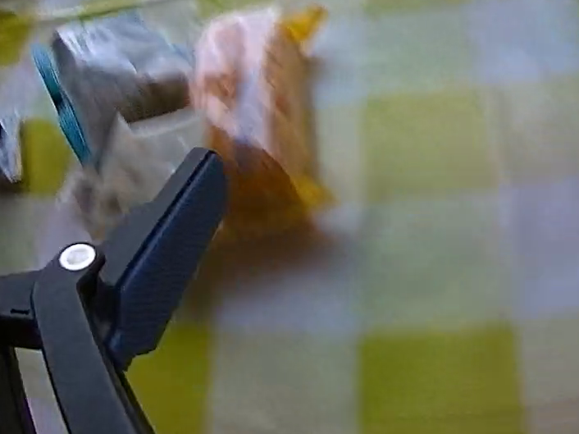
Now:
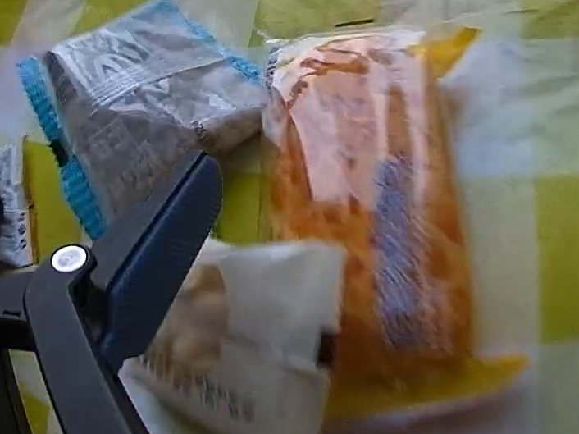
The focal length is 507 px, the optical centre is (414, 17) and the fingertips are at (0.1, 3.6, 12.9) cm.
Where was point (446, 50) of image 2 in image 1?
[303, 21]
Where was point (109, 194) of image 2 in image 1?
[89, 120]
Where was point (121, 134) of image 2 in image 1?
[100, 83]
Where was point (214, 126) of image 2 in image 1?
[159, 80]
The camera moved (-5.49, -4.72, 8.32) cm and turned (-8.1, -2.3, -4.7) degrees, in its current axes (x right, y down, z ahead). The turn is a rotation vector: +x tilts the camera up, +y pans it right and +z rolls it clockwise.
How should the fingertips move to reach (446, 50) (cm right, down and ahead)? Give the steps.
In image 1: (303, 21)
Lens distortion: small
Without the rotation = (303, 21) rotated by (8.1, 2.3, 4.7) degrees = (326, -59)
Shift in x = 326 - 446 = -120 px
Pixels from centre = 326 - 414 = -88 px
Depth = (focal length * move right - pixels from centre * move ahead) / shift = (507 * (-5.49) - (-88) * 8.32) / (-120) = (-2783.43 - (-732.16)) / (-120) = -2051.27 / (-120) = 17.1 cm
Right of the camera = (x - centre x) * depth / focal length = (446 - 414) * 17.1 / 507 = 1.1 cm
Down from the camera = (y - centre y) * depth / focal length = (50 - 17) * 17.1 / 507 = 1.1 cm
From the fingertips = (right, down, depth) - fingertips = (1.1, 1.1, 17.1) - (0.1, 3.6, 12.9) = (1.0, -2.5, 4.2) cm
Would the fingertips close on that exact spot? no
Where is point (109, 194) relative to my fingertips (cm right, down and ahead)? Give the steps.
In image 1: (89, 120)
Lens distortion: too large to triangulate
Estimated depth ≈ 12.8 cm
Right of the camera ≈ -9.4 cm
Down from the camera ≈ 5.4 cm
From the fingertips = (right, down, depth) - fingertips = (-9.4, 5.4, 12.8) - (0.1, 3.6, 12.9) = (-9.5, 1.8, -0.1) cm
Would the fingertips close on that exact spot? no
